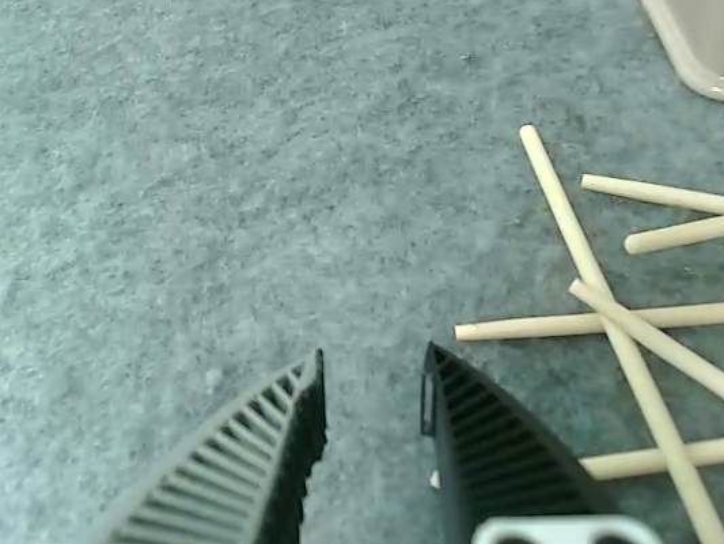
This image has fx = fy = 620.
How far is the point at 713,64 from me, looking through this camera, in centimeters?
Around 16.8 cm.
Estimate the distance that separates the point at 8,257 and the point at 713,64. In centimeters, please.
Best guess: 20.8 cm.
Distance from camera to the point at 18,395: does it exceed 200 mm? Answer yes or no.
No
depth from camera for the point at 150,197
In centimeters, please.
Roughly 18.6 cm from the viewpoint.
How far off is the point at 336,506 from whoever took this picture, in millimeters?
I'd say 150 mm.
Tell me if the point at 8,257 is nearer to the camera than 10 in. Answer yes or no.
Yes
